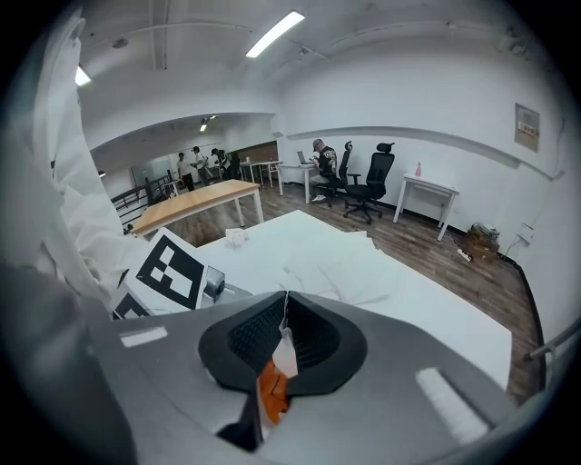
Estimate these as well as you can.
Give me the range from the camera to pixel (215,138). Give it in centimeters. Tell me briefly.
Measured from the camera, pixel (215,138) is 452.7 centimeters away.

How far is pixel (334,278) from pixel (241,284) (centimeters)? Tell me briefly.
The vector from pixel (334,278) to pixel (241,284) has a length of 22.6 centimeters.

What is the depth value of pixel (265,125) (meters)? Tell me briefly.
From the lens, pixel (265,125) is about 3.349 meters away.

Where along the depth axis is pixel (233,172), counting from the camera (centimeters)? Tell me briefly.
From the viewpoint of this photo, pixel (233,172) is 365.1 centimeters away.

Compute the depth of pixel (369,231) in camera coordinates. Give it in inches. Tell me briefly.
In camera coordinates, pixel (369,231) has a depth of 62.2 inches.

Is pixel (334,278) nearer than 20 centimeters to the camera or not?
no

